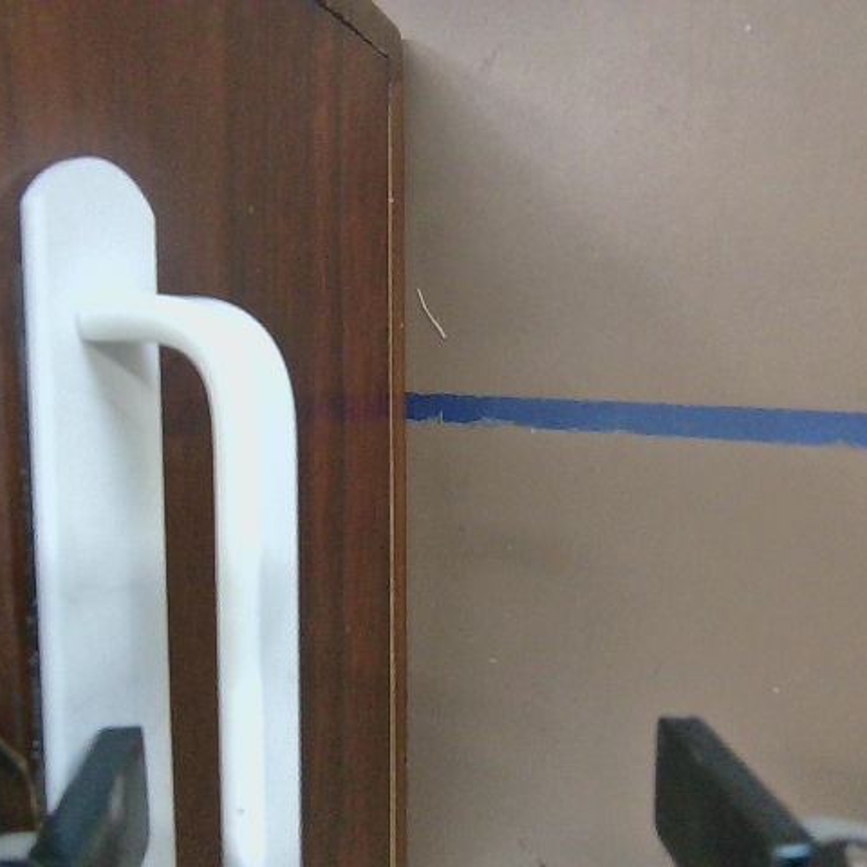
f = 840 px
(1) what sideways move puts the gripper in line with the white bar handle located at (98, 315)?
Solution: Left: 4.7 cm.
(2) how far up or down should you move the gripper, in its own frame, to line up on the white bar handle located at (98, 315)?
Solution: Up: 8.0 cm.
